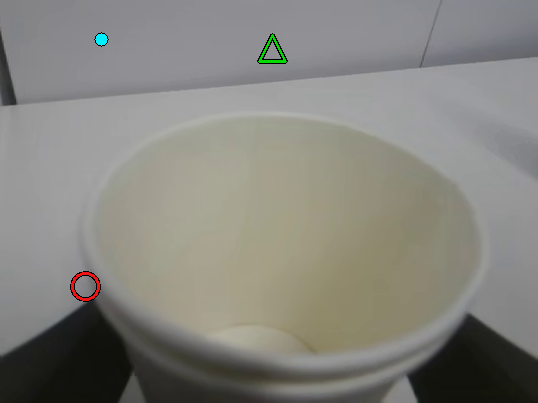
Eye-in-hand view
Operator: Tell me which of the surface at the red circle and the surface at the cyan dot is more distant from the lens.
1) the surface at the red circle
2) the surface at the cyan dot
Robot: 2
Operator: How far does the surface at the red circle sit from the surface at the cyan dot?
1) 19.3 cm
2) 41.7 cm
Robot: 1
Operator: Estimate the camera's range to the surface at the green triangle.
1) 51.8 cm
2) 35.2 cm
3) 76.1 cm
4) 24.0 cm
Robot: 2
